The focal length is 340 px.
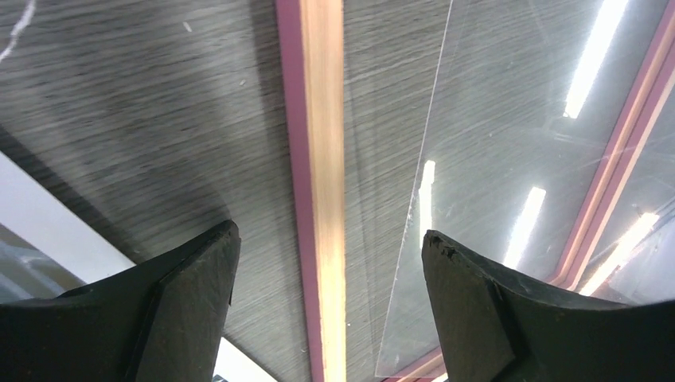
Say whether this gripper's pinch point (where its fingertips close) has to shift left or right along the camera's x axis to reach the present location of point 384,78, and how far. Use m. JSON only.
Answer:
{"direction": "right", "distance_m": 0.025}

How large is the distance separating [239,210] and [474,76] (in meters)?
0.144

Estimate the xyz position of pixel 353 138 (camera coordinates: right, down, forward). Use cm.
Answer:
(0.7, -2.5, 16.4)

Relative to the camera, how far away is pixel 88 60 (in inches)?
3.97

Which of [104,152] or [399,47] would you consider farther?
[399,47]

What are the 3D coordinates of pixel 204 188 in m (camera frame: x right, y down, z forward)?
(-0.053, -0.001, 0.137)

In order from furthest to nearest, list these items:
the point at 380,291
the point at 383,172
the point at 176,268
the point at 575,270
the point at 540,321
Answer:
1. the point at 575,270
2. the point at 380,291
3. the point at 383,172
4. the point at 176,268
5. the point at 540,321

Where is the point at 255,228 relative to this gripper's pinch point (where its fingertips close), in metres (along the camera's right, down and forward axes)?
(-0.034, -0.001, 0.009)

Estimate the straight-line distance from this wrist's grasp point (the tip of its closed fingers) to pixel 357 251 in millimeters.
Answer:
58

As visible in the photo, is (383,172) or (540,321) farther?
(383,172)

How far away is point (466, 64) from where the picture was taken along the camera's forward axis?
0.595 ft

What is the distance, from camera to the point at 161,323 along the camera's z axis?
84mm

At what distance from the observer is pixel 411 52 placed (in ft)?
0.523

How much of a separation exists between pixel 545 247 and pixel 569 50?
0.208m

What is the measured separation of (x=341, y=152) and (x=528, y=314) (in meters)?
0.093

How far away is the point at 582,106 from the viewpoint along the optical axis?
264 mm

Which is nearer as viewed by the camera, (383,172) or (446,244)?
(446,244)

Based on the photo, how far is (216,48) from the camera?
0.117 meters

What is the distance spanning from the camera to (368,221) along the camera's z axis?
19.6 centimetres

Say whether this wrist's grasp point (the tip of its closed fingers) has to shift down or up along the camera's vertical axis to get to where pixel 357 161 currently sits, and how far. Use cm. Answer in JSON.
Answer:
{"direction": "up", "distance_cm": 3.3}

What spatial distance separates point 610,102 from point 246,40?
311 mm

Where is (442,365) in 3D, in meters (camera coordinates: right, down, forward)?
(0.101, 0.167, 0.328)

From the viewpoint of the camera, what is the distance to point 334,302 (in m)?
0.184

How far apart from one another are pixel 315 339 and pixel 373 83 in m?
0.148

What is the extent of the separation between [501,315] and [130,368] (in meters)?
0.081

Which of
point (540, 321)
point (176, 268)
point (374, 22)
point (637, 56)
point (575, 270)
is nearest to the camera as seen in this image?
point (540, 321)

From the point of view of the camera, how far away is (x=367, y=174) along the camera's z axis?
0.589 ft
